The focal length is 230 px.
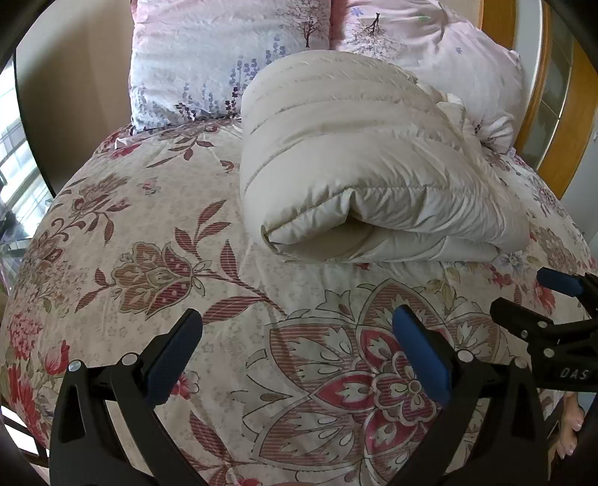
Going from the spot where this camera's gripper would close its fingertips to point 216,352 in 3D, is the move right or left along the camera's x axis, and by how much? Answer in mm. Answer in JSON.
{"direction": "left", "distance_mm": 48}

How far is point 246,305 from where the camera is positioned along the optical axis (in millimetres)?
143

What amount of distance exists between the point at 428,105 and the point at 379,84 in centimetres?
5.1

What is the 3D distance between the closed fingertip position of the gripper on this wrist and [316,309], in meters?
0.020

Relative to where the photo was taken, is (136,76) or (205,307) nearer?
(205,307)

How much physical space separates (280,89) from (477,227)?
0.182 m

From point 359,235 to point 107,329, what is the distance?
187 mm

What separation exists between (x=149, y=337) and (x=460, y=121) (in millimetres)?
359

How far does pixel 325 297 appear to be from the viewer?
149 mm

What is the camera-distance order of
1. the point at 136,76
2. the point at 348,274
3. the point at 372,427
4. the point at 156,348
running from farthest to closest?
1. the point at 136,76
2. the point at 348,274
3. the point at 372,427
4. the point at 156,348

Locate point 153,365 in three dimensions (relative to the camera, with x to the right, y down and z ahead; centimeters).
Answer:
(-5.0, 4.3, 6.1)

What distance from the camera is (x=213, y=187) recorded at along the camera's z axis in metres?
0.224

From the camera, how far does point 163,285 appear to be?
0.147m

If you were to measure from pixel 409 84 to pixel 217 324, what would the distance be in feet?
0.930

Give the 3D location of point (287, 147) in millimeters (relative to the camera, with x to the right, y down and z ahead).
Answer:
(-6, -52, 118)

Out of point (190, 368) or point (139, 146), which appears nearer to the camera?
point (190, 368)

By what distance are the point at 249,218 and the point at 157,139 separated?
0.337 m

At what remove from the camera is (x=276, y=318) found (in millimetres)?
138

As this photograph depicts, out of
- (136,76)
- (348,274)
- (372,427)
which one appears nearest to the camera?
(372,427)

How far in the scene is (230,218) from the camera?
7.62 inches

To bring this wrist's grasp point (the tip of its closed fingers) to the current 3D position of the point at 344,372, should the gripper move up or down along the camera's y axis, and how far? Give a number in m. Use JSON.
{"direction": "down", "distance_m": 0.041}

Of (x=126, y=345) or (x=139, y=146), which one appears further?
(x=139, y=146)

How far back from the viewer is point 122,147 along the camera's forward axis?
0.315 m

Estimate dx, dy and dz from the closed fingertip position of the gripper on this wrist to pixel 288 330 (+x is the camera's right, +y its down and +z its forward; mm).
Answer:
(-6, 19, 3)

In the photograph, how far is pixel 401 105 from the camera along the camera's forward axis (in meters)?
0.139

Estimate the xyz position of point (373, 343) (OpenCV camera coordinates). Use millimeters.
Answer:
(47, 63, 129)

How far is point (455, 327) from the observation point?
13.2 centimetres
